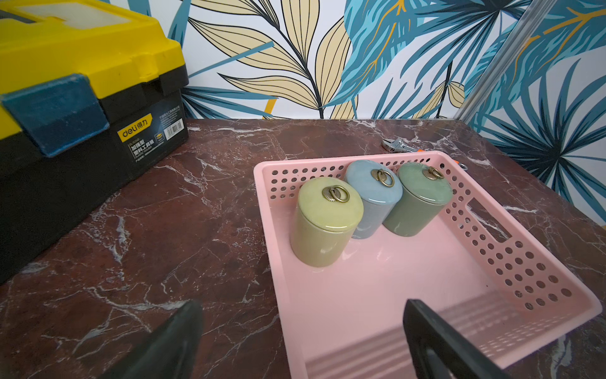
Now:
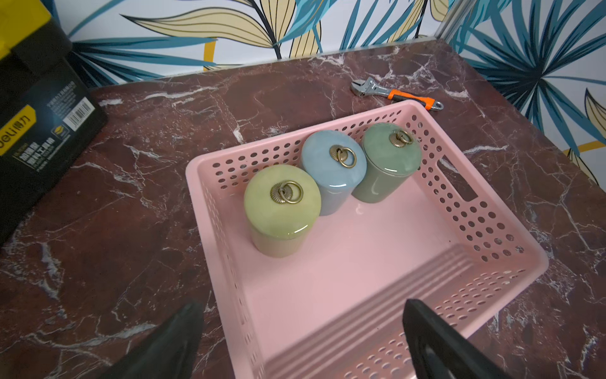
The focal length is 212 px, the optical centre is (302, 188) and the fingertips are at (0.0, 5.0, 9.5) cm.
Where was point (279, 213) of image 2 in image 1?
[328, 207]
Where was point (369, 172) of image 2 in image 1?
[405, 199]
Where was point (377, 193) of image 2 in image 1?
[410, 224]
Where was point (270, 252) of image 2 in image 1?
[307, 260]
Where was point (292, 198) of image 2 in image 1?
[340, 198]
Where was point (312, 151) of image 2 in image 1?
[355, 173]
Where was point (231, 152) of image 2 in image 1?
[289, 163]
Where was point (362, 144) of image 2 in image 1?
[398, 175]
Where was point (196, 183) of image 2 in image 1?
[261, 179]
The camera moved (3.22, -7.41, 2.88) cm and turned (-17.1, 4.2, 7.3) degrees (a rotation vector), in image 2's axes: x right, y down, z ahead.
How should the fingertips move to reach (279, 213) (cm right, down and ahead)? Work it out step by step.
Same point in image 1: (328, 207)
Lens distortion: small
Without the rotation = (328, 207) rotated by (17.1, -4.2, -7.3) degrees = (311, 141)
Shift in y = 141 - 213 = -72 px
Pixels from centre = 141 - 188 = -47 px
Depth = (focal length * move down - pixels from centre * move ahead) / shift = (212 * (-7.41) - (-47) * 2.88) / (-72) = (-1570.92 - (-135.36)) / (-72) = -1435.56 / (-72) = 19.9 cm
Right of the camera ~ -2.2 cm
Down from the camera ~ 2.2 cm
From the fingertips = (right, down, depth) - fingertips = (-2.2, 2.2, 19.9) - (0.0, 5.0, 9.5) = (-2.2, -2.8, 10.4) cm
Between the fingers? no
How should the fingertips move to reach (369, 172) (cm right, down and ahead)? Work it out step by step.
Same point in image 1: (405, 199)
Lens distortion: small
Without the rotation = (405, 199) rotated by (17.1, -4.2, -7.3) degrees = (386, 123)
Shift in y = 123 - 172 = -49 px
Pixels from centre = 123 - 188 = -65 px
Depth = (focal length * move down - pixels from centre * move ahead) / shift = (212 * (-7.41) - (-65) * 2.88) / (-49) = (-1570.92 - (-187.2)) / (-49) = -1383.72 / (-49) = 28.2 cm
Right of the camera = (x - centre x) * depth / focal length = (369 - 302) * 28.2 / 212 = 8.9 cm
Down from the camera = (y - centre y) * depth / focal length = (172 - 188) * 28.2 / 212 = -2.1 cm
From the fingertips = (right, down, depth) - fingertips = (8.9, -2.1, 28.2) - (0.0, 5.0, 9.5) = (8.9, -7.1, 18.7) cm
Between the fingers? no
